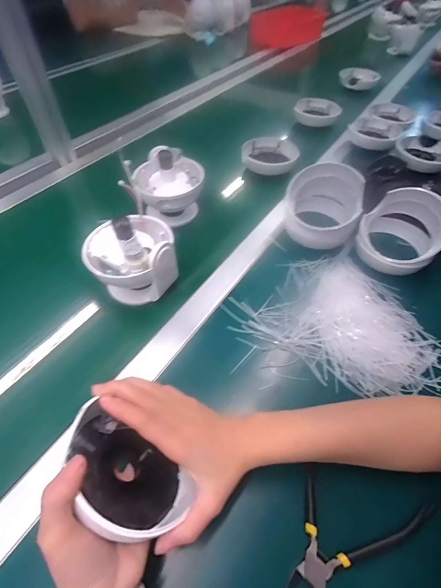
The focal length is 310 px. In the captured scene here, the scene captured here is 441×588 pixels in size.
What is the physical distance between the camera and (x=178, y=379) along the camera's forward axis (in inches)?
14.80

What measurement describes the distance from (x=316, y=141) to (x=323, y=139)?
18 millimetres

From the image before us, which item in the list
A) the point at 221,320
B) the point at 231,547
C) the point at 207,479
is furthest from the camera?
the point at 221,320

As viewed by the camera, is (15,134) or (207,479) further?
(15,134)

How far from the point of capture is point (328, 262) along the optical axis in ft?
1.62

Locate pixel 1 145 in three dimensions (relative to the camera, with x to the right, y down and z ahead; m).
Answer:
(-0.611, -0.414, 0.853)

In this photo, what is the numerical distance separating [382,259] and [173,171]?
37.4 cm

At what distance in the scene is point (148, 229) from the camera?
441 mm

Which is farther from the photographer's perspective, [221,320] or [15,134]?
[15,134]

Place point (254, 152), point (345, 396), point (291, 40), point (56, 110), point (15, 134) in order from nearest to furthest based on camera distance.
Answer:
point (345, 396) → point (56, 110) → point (254, 152) → point (15, 134) → point (291, 40)

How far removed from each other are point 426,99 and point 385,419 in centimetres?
121.5

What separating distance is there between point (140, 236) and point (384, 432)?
374 millimetres

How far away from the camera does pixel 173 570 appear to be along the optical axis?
0.881 feet

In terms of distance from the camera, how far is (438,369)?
38.5cm

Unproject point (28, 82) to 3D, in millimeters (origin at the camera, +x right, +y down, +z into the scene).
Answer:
(-351, -386, 559)

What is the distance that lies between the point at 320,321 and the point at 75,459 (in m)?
0.32

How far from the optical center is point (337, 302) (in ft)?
1.43

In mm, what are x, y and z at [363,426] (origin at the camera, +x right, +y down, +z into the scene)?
(133, 123, 284)

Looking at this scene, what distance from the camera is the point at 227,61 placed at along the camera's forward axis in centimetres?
146.9

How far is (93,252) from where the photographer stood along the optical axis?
16.36 inches

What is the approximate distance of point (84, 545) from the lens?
0.656ft

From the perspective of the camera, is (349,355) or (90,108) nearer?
(349,355)

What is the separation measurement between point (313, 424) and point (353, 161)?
0.66 metres
